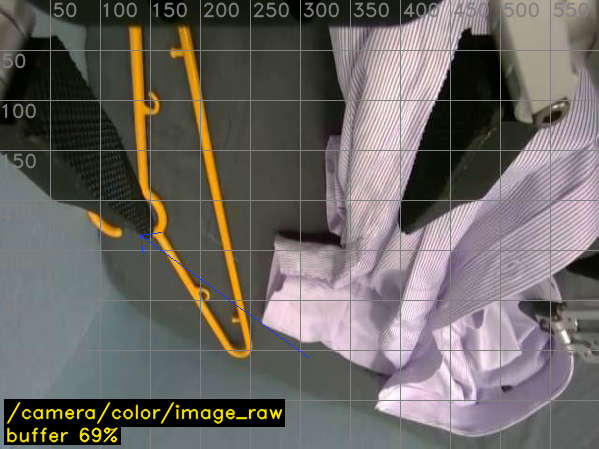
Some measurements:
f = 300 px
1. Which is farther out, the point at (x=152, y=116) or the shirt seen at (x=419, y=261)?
the point at (x=152, y=116)
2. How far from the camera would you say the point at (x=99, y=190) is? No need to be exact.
4 in
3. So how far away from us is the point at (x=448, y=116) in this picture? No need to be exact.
3 in
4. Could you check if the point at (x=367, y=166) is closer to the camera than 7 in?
nope
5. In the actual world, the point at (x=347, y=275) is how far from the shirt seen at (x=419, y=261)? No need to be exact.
3 in
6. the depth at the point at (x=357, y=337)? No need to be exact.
17 in
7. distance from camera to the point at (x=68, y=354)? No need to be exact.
18 in
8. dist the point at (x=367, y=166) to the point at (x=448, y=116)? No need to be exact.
5 in
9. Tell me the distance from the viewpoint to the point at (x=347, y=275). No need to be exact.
12 in
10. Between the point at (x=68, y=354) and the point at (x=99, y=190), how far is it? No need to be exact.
19 in
